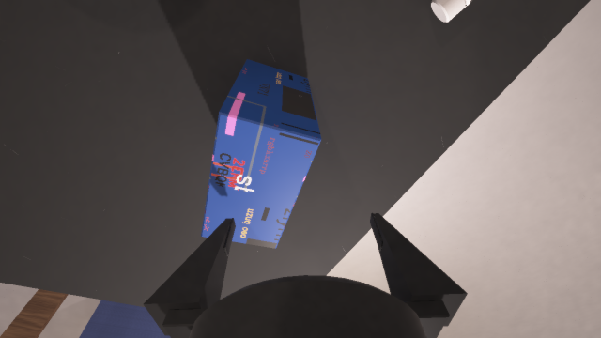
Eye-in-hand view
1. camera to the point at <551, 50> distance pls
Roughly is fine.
99 cm
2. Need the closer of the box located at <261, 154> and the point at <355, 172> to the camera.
the box located at <261, 154>
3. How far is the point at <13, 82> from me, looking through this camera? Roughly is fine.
19 cm
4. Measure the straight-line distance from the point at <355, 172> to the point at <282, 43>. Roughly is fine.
14 cm
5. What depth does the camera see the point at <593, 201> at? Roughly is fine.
150 cm
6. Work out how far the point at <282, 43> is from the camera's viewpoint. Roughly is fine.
18 cm
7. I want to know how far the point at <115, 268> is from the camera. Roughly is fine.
33 cm
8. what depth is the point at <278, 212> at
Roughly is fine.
15 cm
